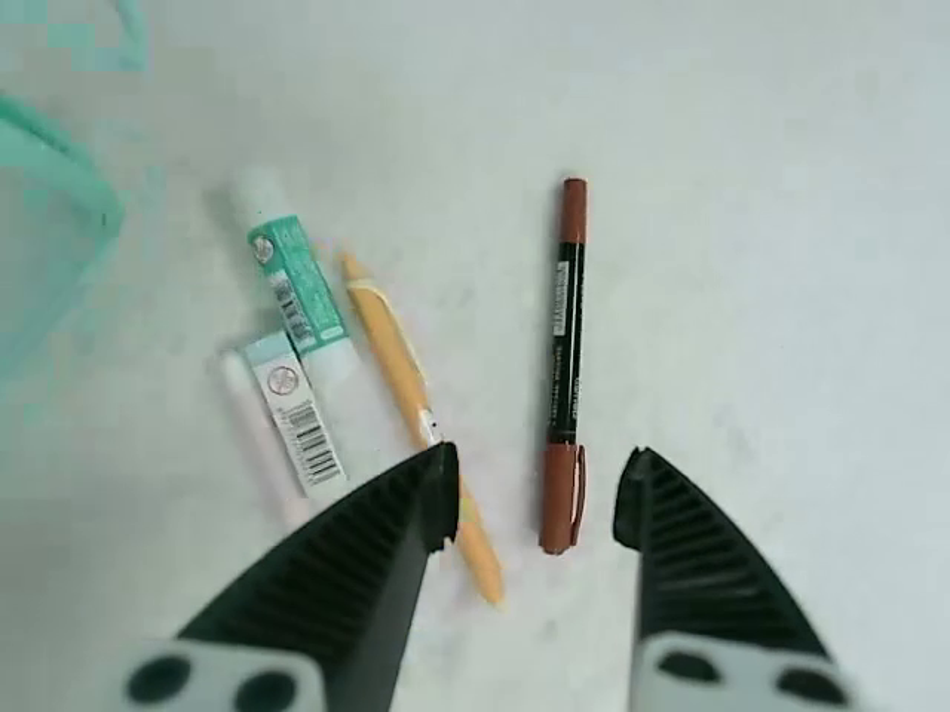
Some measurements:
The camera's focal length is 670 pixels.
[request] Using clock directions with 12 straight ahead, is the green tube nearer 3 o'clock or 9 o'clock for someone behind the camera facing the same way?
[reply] 9 o'clock
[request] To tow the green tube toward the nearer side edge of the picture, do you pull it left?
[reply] yes
